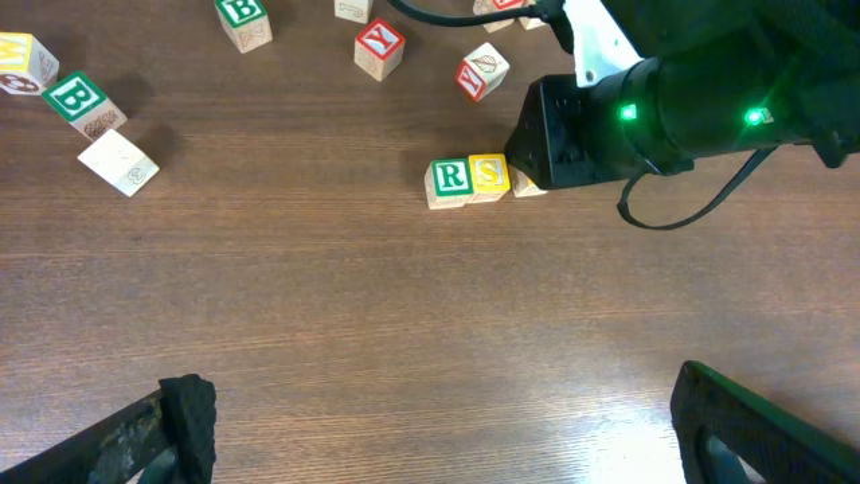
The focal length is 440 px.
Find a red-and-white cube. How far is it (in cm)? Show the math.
Pixel: (380, 42)
Opposite edges: (362, 67), (394, 31)
Size in pixels = √((394 − 362)² + (67 − 31)²) = 48 px
Physical size ≈ 4.0 cm
Depth = focal length × physical size ÷ size in pixels = 440 × 4.0 ÷ 48 = 36.7 cm
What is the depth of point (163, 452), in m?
0.08
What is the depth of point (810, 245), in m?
0.42
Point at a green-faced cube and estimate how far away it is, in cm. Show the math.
Pixel: (449, 186)
Opposite edges: (426, 185), (472, 181)
Size in pixels = √((472 − 426)² + (185 − 181)²) = 46 px
Physical size ≈ 3.6 cm
Depth = focal length × physical size ÷ size in pixels = 440 × 3.6 ÷ 46 = 34.4 cm
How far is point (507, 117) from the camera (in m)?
0.40
